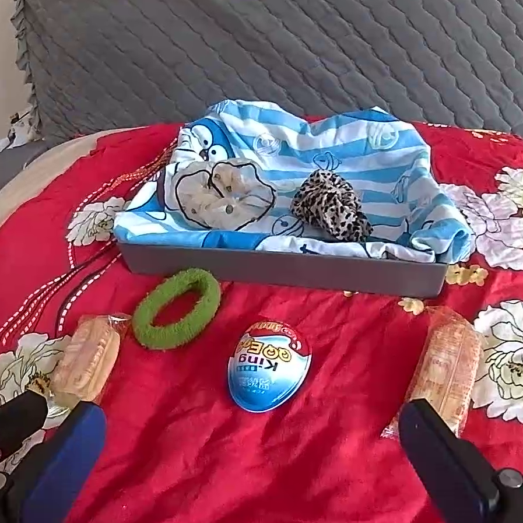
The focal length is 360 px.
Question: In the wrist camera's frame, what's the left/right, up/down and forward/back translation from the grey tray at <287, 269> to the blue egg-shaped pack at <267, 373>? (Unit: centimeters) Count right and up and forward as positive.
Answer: [-2.0, -7.0, -7.9]

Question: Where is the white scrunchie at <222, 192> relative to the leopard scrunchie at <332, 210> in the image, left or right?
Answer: left

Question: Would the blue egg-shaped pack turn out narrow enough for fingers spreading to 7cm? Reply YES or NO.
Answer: YES

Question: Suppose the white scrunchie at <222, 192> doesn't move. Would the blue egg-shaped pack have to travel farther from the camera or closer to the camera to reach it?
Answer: farther

